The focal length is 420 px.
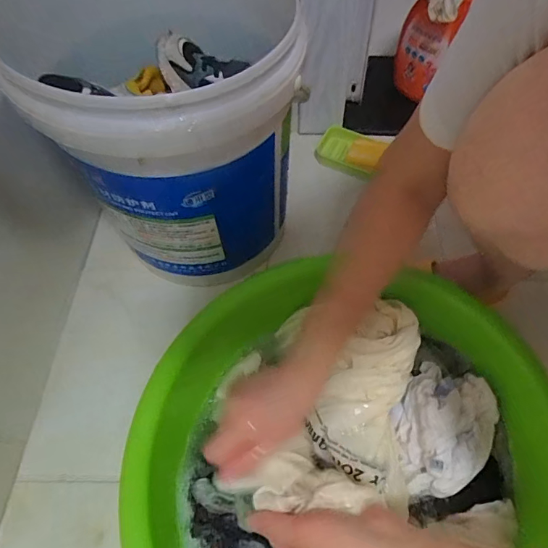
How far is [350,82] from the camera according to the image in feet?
2.593

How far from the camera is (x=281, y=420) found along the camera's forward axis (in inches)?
16.44

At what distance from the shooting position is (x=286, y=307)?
53.7cm

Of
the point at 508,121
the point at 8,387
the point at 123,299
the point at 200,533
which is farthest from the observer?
the point at 123,299

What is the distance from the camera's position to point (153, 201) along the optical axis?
0.480 meters

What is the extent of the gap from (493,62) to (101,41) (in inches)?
20.29

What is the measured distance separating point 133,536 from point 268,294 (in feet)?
0.859

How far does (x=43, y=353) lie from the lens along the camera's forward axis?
613mm

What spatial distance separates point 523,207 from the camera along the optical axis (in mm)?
207

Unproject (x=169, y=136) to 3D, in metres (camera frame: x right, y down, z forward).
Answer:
(-0.090, -0.121, 0.381)

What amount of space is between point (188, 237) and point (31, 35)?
306 mm

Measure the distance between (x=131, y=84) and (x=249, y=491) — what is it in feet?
1.512

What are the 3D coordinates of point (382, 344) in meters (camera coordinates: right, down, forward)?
(0.124, 0.079, 0.470)

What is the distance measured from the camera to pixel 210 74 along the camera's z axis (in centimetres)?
52.0

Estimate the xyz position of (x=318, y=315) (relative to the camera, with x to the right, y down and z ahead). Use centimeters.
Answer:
(4.6, 4.2, 42.7)

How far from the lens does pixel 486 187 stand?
0.221 metres

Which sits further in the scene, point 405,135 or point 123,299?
point 123,299

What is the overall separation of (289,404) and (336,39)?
0.593 metres

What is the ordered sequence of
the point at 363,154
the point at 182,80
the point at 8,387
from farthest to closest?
the point at 363,154 > the point at 8,387 > the point at 182,80

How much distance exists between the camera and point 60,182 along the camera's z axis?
1.832ft

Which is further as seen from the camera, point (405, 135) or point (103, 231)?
point (103, 231)

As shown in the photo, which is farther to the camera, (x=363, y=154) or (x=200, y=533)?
(x=363, y=154)

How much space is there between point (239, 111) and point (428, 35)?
1.810ft
